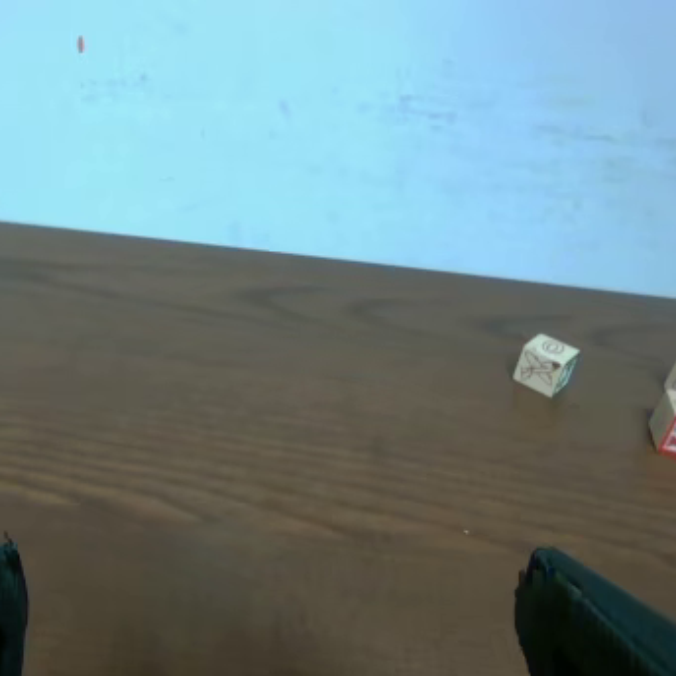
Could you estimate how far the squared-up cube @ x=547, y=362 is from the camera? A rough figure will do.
about 44 cm
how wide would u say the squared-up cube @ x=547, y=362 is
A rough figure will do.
about 3 cm
